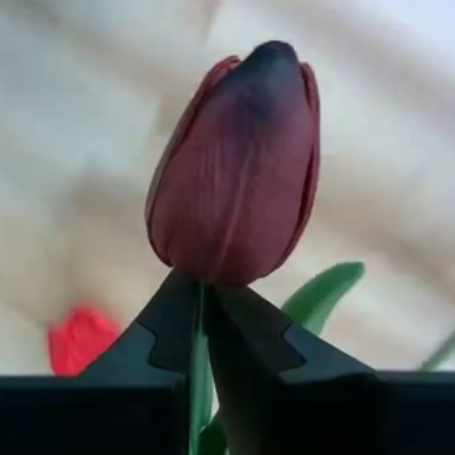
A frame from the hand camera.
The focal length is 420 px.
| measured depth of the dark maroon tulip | 3.4 inches |
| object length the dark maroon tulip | 2.1 inches |
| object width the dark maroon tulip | 1.3 inches |
